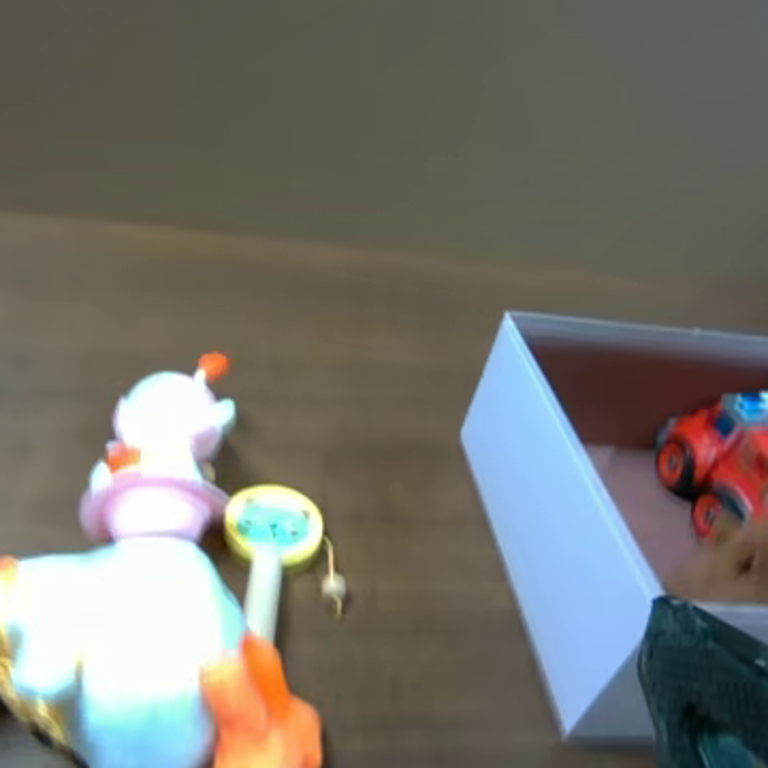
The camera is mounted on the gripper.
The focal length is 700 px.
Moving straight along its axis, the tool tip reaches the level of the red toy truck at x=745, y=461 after 25 cm.
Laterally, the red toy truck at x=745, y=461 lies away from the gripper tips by 23 cm right.
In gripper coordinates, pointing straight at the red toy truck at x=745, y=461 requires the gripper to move down.
